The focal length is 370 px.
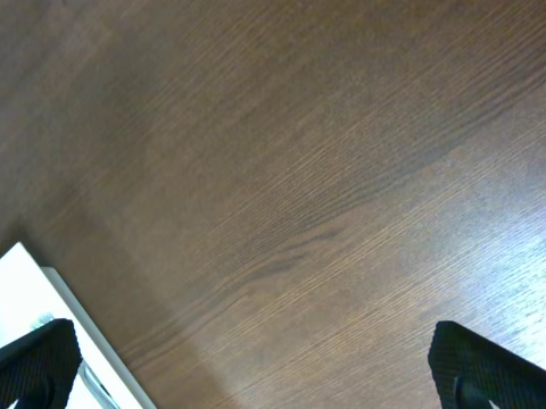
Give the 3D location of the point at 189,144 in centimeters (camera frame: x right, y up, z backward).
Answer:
(-7.8, 5.6, -33.9)

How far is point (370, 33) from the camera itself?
1.012 feet

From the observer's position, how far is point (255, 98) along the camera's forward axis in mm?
327

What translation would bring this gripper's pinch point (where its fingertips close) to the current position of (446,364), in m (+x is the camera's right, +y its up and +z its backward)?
(0.047, -0.004, 0.004)

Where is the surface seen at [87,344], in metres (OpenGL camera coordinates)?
(-0.171, -0.129, -0.327)

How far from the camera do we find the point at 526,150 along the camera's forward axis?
300mm

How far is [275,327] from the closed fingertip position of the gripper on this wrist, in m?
0.261

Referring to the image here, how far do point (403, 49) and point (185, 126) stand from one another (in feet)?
0.647

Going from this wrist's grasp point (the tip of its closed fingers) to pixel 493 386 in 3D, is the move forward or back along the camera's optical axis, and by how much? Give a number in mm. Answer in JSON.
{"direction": "back", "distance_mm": 21}

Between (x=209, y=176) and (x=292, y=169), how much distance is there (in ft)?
0.252

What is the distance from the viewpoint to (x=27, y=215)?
0.371 metres

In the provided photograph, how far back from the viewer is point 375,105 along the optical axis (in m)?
0.313

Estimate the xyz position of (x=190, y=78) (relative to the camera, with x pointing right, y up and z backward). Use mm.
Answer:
(-76, 115, -333)

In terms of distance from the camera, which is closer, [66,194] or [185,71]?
[185,71]

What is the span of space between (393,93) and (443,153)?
64 millimetres

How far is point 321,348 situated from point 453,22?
296 millimetres

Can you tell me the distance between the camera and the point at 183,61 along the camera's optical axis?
0.333 m

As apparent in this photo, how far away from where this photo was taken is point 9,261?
12.71 inches

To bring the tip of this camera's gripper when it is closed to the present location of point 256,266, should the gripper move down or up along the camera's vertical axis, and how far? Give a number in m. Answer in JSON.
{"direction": "down", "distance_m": 0.022}

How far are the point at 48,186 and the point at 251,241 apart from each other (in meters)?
0.219

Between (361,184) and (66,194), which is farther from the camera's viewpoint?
(66,194)

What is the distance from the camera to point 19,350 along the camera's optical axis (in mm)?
71

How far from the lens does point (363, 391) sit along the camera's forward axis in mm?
337

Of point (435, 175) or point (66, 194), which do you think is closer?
point (435, 175)

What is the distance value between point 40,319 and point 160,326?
0.126 m
